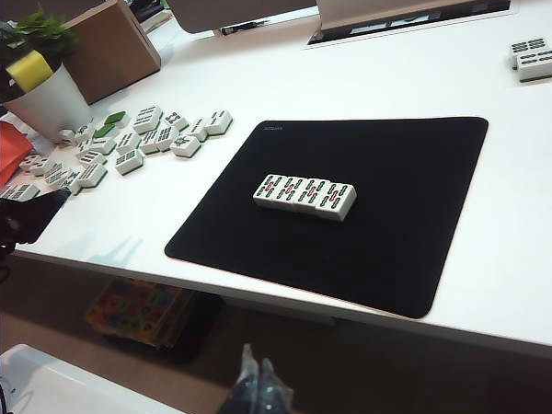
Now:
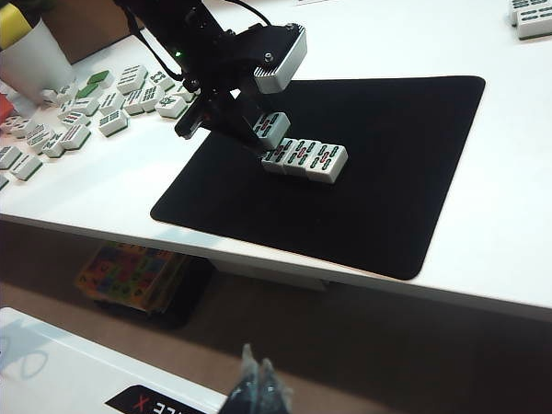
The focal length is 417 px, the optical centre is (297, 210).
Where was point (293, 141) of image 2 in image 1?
[303, 180]
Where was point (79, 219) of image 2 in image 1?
[94, 256]
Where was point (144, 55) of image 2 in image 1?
[160, 96]
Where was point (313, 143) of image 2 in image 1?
[322, 182]
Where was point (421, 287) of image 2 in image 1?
[432, 325]
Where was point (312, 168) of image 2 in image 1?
[322, 207]
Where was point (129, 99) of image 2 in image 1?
[145, 139]
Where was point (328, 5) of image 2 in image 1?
[335, 50]
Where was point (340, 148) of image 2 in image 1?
[349, 187]
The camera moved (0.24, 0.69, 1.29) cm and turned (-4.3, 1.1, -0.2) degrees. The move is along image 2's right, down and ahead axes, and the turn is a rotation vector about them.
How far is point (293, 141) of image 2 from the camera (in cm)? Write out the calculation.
Same point in image 1: (303, 180)
Lens distortion: small
With the camera's turn undone = (303, 180) rotated by (4.3, -1.1, 0.2) degrees = (295, 148)
Shift in y = 148 - 141 = 7 px, too small to triangulate
Depth ≈ 51.8 cm
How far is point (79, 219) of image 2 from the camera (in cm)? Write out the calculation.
Same point in image 1: (94, 256)
Lens distortion: small
With the camera's turn undone = (94, 256) rotated by (4.3, -1.1, 0.2) degrees = (85, 224)
Shift in x = 85 - 79 = 6 px, too small to triangulate
Depth ≈ 61.4 cm
